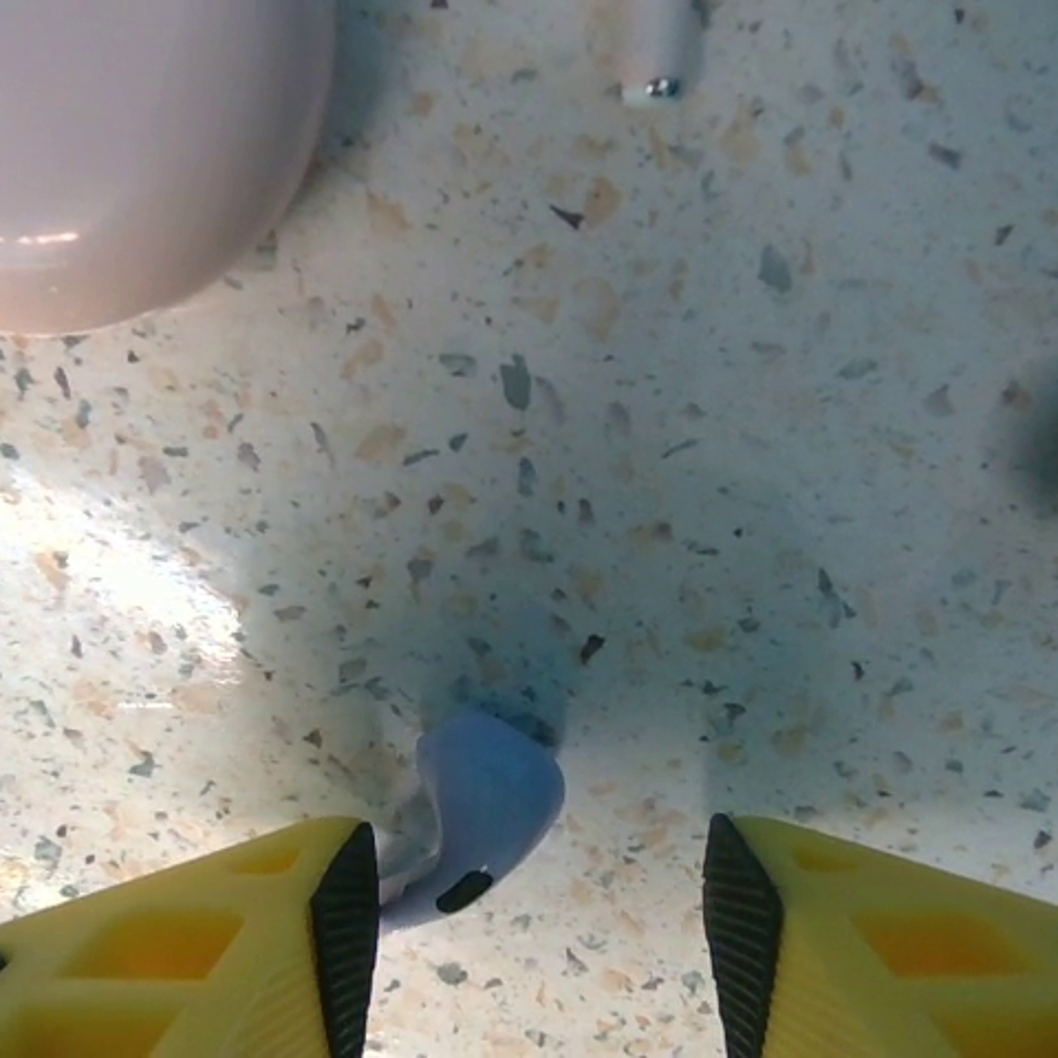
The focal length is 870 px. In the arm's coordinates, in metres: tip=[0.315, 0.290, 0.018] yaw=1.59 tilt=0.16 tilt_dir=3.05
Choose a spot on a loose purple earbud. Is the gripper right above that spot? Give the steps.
Loose purple earbud: at (481, 805)
Where the gripper would land: (540, 858)
Error right in the picture ≈ -0.006 m
Error up in the picture ≈ 0.007 m
Picture right, in the arm's axes = (cos(yaw), sin(yaw)) = (cos(1.59), sin(1.59)) = (-0.019, 1.000)
Picture up, in the arm's axes = (-sin(yaw), cos(yaw)) = (-1.000, -0.019)
Move = error right × picture right + error up × picture up = -0.006 × (-0.019, 1.000) + 0.007 × (-1.000, -0.019) = (-0.007, -0.006) m
Goal = tip + move = (0.315, 0.290) + (-0.007, -0.006) = (0.308, 0.284) m
Distance to move = √((-0.007)² + (-0.006)²) = 0.009 m
Lined up (within 0.02 m)? 0.009 < 0.02, so yes
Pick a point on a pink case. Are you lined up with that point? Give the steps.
Pink case: at (62, 155)
Where the gripper would land: (540, 858)
Error right in the picture ≈ -0.033 m
Error up in the picture ≈ 0.069 m
Picture right, in the arm's axes = (cos(yaw), sin(yaw)) = (cos(1.59), sin(1.59)) = (-0.019, 1.000)
Picture up, in the arm's axes = (-sin(yaw), cos(yaw)) = (-1.000, -0.019)
Move = error right × picture right + error up × picture up = -0.033 × (-0.019, 1.000) + 0.069 × (-1.000, -0.019) = (-0.068, -0.034) m
Goal = tip + move = (0.315, 0.290) + (-0.068, -0.034) = (0.247, 0.256) m
Distance to move = √((-0.068)² + (-0.034)²) = 0.076 m
Lined up (within 0.02 m)? 0.076 ≥ 0.02, so no
